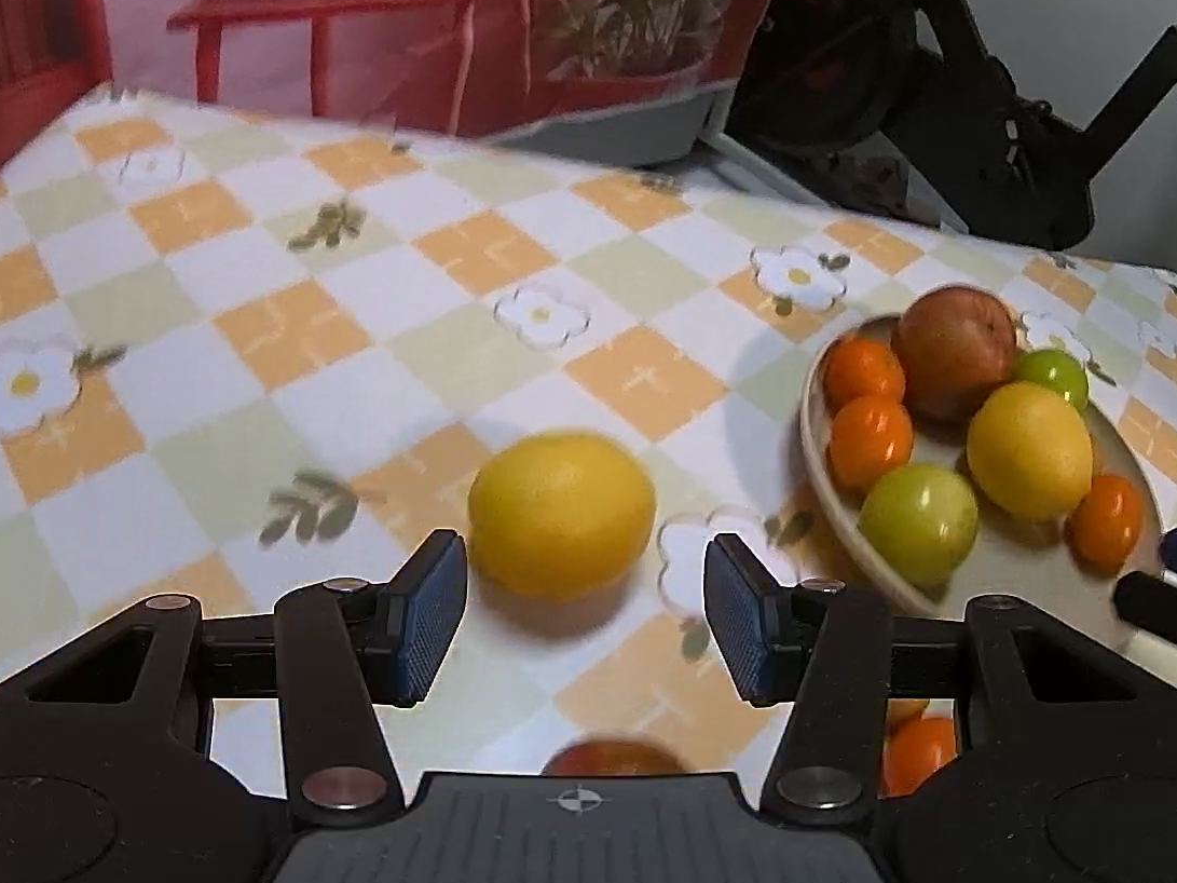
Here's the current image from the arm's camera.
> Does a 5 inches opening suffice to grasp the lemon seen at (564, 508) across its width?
Yep.
